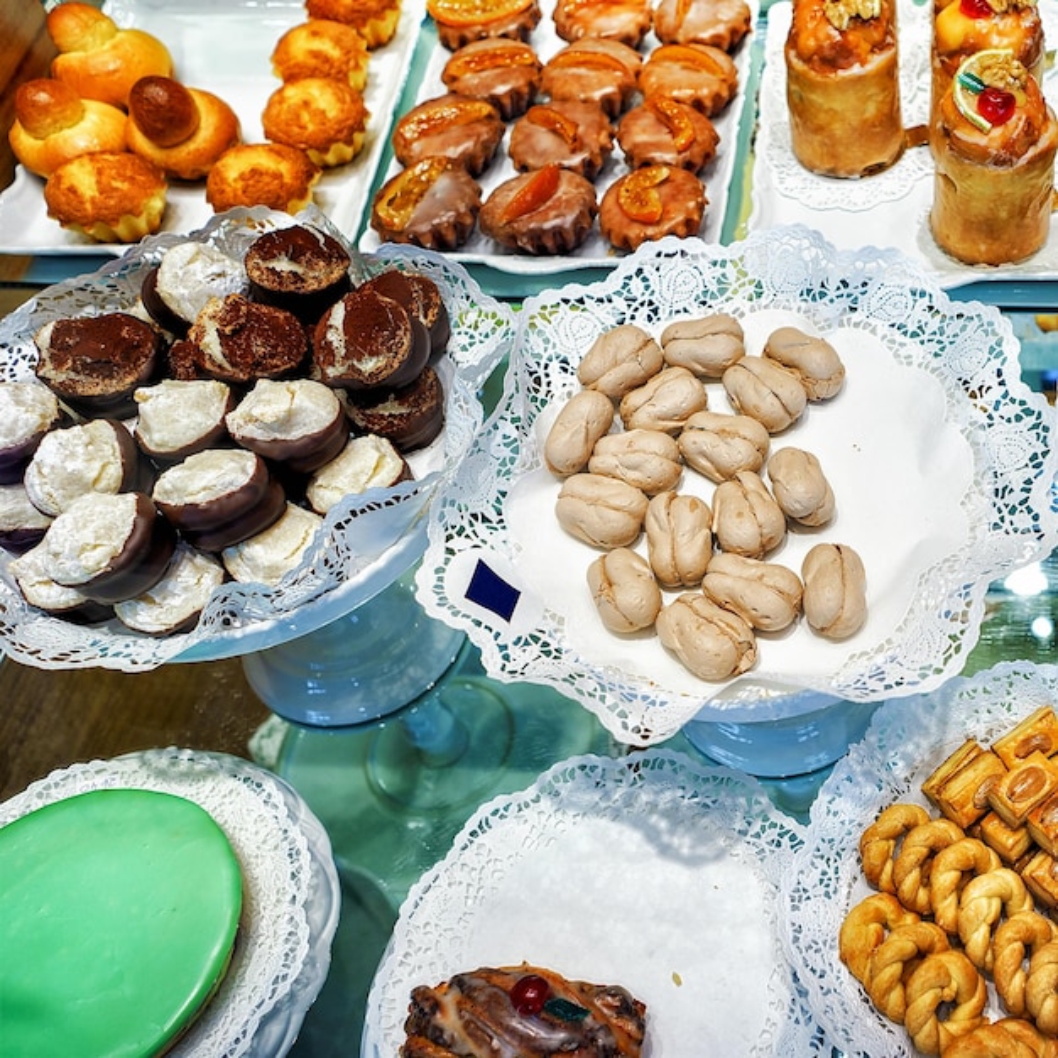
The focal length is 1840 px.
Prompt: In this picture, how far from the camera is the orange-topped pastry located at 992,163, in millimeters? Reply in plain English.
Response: The orange-topped pastry located at 992,163 appears at a camera distance of 1148 millimeters.

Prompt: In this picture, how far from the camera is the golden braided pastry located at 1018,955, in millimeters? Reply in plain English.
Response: The golden braided pastry located at 1018,955 appears at a camera distance of 952 millimeters.

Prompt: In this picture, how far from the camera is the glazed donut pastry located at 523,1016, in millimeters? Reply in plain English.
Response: The glazed donut pastry located at 523,1016 appears at a camera distance of 929 millimeters.

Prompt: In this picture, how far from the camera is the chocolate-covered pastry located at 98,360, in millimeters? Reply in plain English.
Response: The chocolate-covered pastry located at 98,360 appears at a camera distance of 1108 millimeters.

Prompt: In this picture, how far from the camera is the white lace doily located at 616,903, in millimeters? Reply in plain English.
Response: The white lace doily located at 616,903 appears at a camera distance of 1031 millimeters.

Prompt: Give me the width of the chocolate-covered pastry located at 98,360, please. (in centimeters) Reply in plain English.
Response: The chocolate-covered pastry located at 98,360 measures 5.9 centimeters across.

